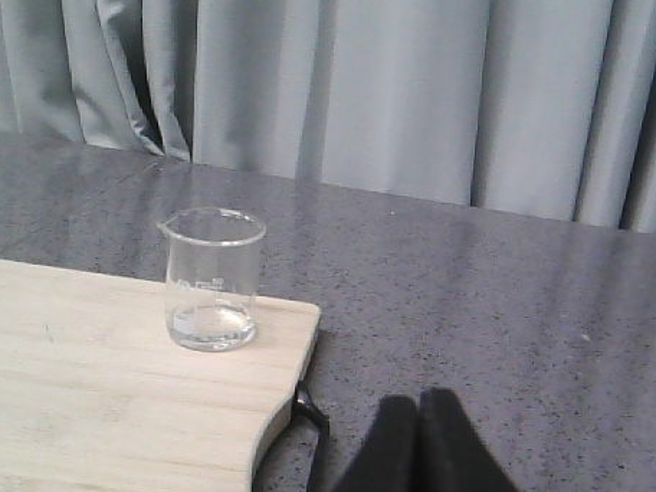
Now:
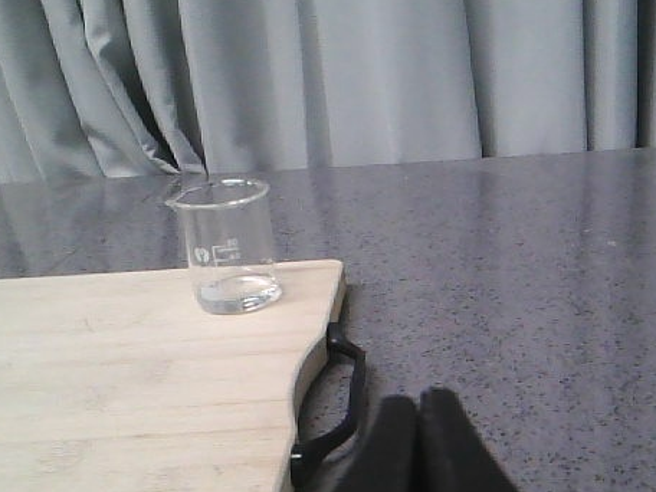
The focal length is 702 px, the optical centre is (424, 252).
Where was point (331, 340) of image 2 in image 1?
[297, 400]
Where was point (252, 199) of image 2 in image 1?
[247, 241]
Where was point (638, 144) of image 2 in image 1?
[621, 225]
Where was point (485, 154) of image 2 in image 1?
[473, 203]
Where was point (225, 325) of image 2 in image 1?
[191, 363]
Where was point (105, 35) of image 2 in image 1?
[118, 4]
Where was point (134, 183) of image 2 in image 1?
[114, 157]
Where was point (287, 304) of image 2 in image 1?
[258, 349]
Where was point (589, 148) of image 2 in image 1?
[574, 219]
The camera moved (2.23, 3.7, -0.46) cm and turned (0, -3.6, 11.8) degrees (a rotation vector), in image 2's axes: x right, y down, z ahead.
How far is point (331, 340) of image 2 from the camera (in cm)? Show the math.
Match in image 1: (297, 400)
Lens distortion: small
Corrected for the turn = (297, 400) rotated by (0, 3.6, -11.8) degrees = (374, 417)
Parallax in y = 417 - 340 = 77 px
Pixels from centre = 417 - 252 = 165 px
Depth = (focal length * move down - pixels from centre * move ahead) / parallax = (702 * 3.7 - 165 * (-0.46)) / 77 = (2597.4 - (-75.9)) / 77 = 2673.3 / 77 = 34.7 cm
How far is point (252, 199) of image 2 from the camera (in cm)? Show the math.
Match in image 1: (247, 241)
Lens distortion: small
Corrected for the turn = (247, 241) rotated by (0, 3.6, -11.8) degrees = (294, 273)
Parallax in y = 273 - 199 = 74 px
Pixels from centre = 273 - 252 = 21 px
Depth = (focal length * move down - pixels from centre * move ahead) / parallax = (702 * 3.7 - 21 * (-0.46)) / 74 = (2597.4 - (-9.66)) / 74 = 2607.06 / 74 = 35.2 cm
